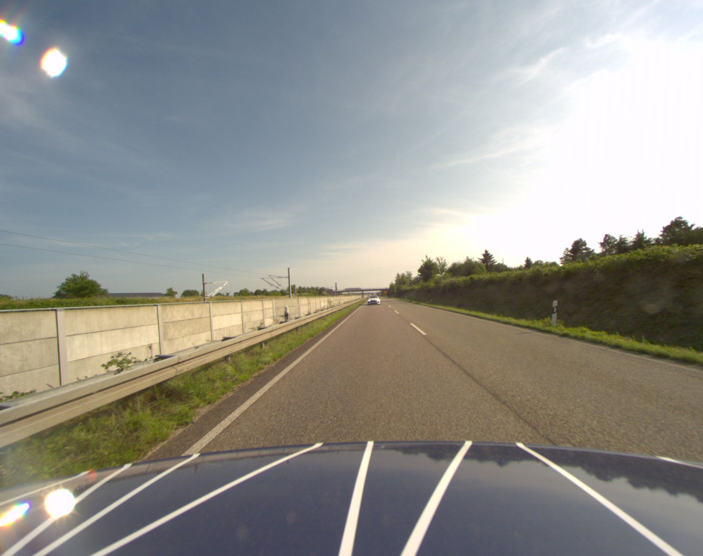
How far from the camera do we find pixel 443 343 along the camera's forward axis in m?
9.23

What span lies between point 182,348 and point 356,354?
48.3 feet

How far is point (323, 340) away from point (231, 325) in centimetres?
1625

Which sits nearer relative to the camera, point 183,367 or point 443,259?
point 183,367

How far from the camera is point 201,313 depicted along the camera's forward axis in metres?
20.5

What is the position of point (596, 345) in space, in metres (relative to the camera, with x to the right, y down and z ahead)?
(6.59, 1.79, 7.23)

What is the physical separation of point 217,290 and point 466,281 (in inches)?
1422

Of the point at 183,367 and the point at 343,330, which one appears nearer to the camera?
the point at 183,367

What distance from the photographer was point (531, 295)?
18.6 metres

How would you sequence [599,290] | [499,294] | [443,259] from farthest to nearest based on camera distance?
1. [443,259]
2. [499,294]
3. [599,290]

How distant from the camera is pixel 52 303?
3405 centimetres

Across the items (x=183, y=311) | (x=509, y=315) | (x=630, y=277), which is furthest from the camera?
(x=183, y=311)

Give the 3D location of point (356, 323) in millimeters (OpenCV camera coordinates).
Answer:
(373, 2684, 17013)

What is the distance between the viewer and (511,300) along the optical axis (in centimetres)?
2017

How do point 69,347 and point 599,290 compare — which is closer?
point 69,347

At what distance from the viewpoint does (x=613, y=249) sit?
6375 centimetres

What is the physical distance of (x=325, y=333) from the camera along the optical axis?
12762 millimetres

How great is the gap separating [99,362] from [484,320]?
59.2ft

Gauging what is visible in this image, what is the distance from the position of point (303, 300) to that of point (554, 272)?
29808 millimetres

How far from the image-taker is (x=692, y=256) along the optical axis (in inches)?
398

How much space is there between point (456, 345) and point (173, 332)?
16.3 metres

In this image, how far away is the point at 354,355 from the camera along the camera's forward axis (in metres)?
7.88

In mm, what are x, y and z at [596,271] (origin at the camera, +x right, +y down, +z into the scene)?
(13210, -375, 14707)
